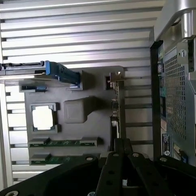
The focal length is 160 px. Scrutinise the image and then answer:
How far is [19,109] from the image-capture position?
1.226 ft

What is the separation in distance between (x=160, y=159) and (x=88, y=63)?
0.280 m

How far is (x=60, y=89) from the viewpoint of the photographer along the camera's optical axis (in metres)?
0.354

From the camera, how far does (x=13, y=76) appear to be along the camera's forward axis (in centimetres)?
20.5

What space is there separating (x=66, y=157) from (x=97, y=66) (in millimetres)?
207

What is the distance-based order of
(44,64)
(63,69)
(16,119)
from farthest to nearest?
(16,119)
(63,69)
(44,64)

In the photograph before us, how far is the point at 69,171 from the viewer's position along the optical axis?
92mm

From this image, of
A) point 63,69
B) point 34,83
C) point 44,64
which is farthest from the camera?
point 34,83

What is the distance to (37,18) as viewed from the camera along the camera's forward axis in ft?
1.179

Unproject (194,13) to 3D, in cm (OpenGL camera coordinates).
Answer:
(10.0, 8.8, -16.0)

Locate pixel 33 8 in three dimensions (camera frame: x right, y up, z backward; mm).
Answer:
(-140, 195, -359)

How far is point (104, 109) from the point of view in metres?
0.342

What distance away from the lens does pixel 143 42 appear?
331mm

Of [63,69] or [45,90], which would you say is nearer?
[63,69]

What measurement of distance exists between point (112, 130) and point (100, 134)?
86 millimetres

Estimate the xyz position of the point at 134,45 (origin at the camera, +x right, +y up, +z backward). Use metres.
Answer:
(0.076, 0.110, -0.334)

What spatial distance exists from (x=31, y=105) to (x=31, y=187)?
295 mm

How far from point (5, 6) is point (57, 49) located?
149mm

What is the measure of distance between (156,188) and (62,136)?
310 mm

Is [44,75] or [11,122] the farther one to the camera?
[11,122]

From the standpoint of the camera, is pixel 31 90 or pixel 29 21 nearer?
pixel 31 90

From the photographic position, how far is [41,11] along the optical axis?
0.357 metres

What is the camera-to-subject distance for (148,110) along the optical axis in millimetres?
336
